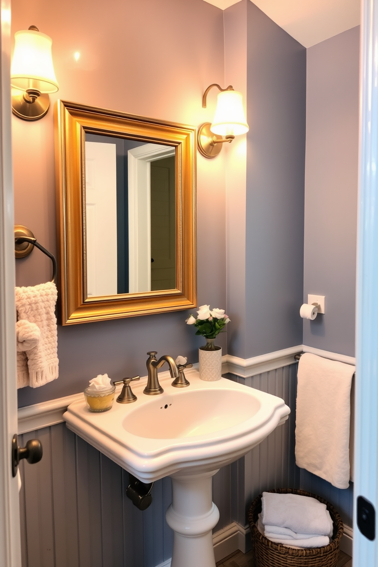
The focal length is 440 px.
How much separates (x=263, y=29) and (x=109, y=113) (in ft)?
2.85

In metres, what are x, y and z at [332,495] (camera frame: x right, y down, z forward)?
(0.68, 1.00, 2.07)

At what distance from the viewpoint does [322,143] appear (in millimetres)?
2037

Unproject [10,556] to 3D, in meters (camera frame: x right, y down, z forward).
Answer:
(-0.31, 0.48, 0.77)

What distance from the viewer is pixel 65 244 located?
1390mm

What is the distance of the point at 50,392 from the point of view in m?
1.42

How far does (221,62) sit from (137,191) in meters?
0.74

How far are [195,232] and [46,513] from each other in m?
1.12

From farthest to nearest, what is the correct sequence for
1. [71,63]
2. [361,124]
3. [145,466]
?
[71,63] > [145,466] > [361,124]

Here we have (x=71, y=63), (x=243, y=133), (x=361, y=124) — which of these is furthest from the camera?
(x=243, y=133)

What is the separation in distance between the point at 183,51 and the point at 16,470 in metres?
1.58

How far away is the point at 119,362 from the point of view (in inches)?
62.3

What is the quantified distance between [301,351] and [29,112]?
1.59 metres

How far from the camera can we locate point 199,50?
1765 millimetres

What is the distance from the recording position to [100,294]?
4.91 ft

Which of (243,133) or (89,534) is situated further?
(243,133)

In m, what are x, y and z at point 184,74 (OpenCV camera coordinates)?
(-0.02, -0.82, 1.72)

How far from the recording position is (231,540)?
1.97 metres

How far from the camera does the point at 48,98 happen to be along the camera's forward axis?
1337 millimetres

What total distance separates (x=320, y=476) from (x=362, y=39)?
182 cm

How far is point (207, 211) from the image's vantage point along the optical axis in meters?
1.85

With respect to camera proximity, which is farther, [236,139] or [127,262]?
[236,139]

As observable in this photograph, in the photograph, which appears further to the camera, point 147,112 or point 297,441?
point 297,441
